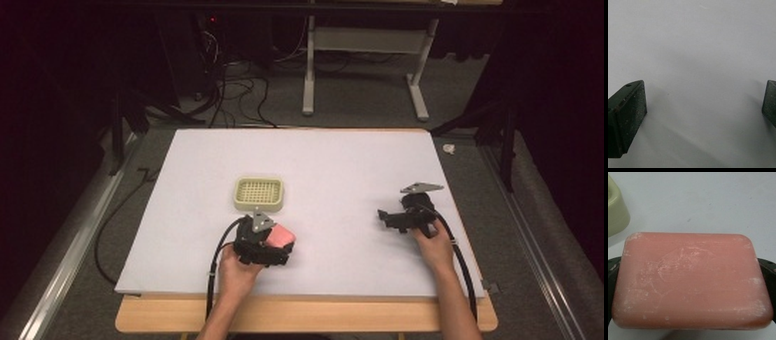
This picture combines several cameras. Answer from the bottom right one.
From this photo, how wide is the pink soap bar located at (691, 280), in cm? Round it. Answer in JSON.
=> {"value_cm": 5}
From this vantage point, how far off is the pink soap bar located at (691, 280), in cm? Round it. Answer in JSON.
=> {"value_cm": 7}
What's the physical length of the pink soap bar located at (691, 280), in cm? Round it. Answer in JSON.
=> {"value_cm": 7}
